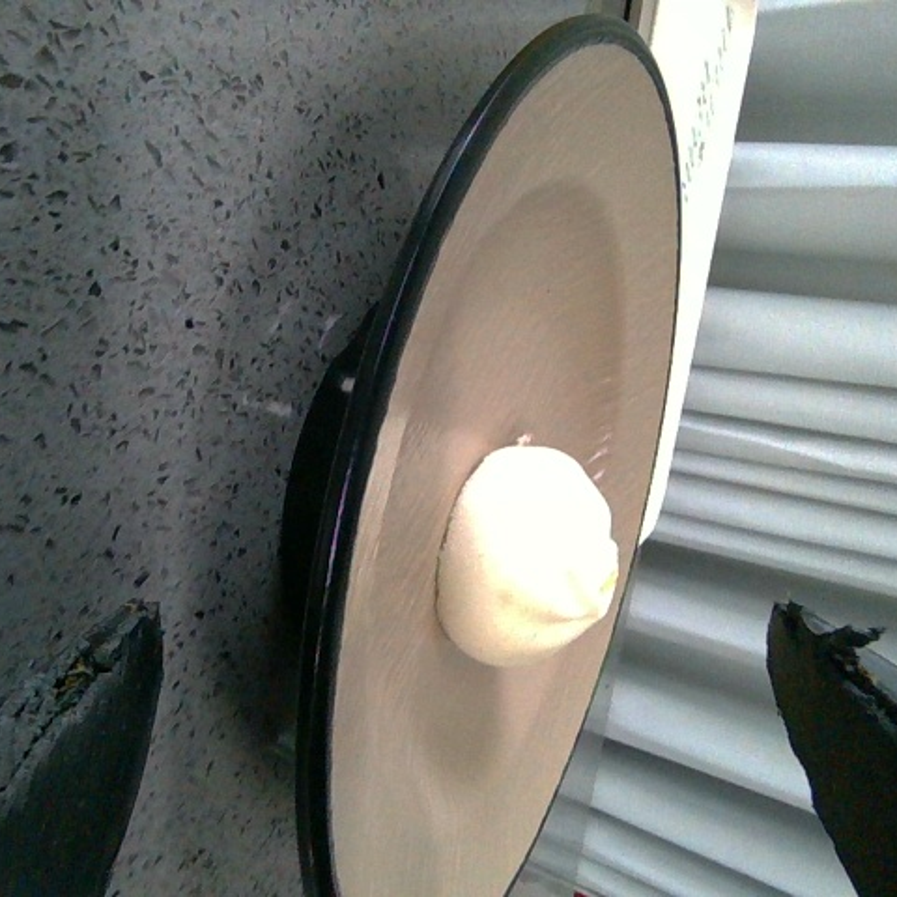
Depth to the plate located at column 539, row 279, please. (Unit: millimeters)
200 mm.
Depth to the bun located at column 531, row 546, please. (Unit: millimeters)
172 mm.
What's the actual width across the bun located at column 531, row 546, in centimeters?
4.4 cm.
